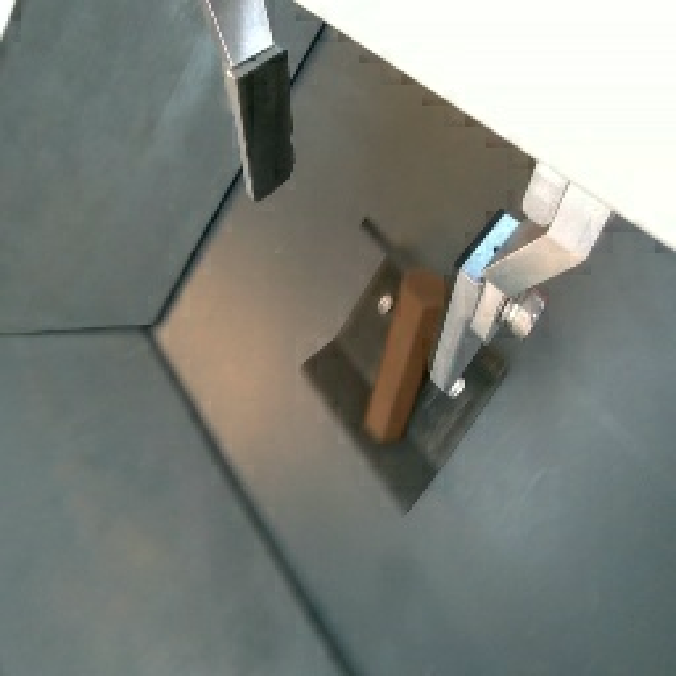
- The spot at pixel x=307, y=529 is how far from the camera (meters)?
= 0.368
- The spot at pixel x=421, y=254 is how far from the camera (meters)?
= 0.343
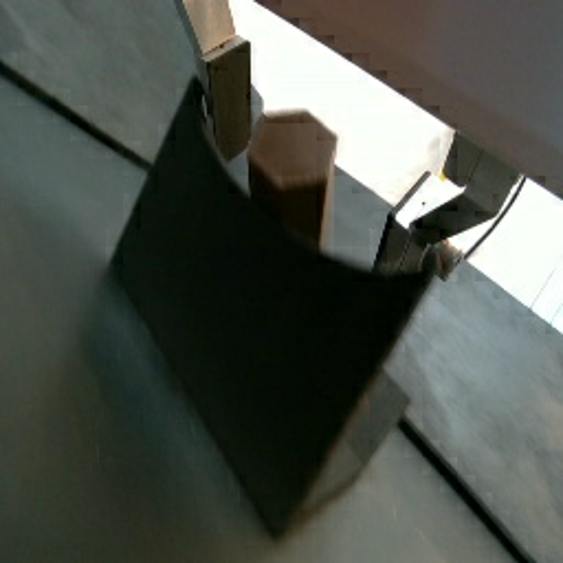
- The spot at pixel x=64, y=223 is how far from the camera (meters)?
= 0.159
- The spot at pixel x=366, y=476 is how far from the camera (meters)?
= 0.176
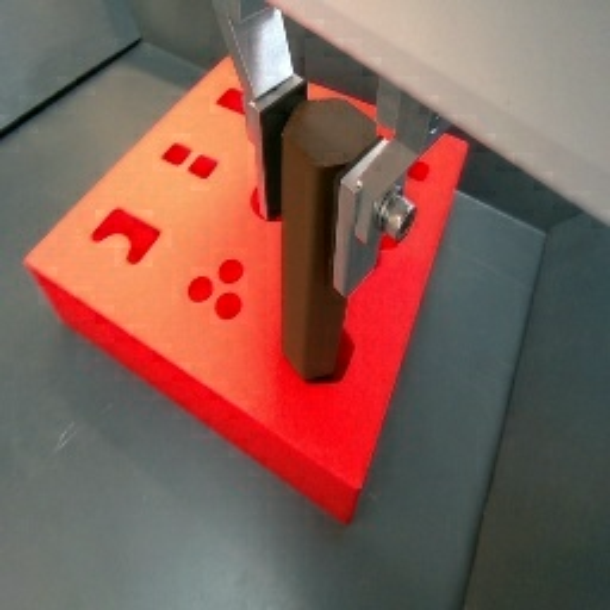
- The spot at pixel x=468, y=260 is how far from the camera (meters)?
= 0.301
- The spot at pixel x=187, y=277 is how far from the camera (meters)?
= 0.224
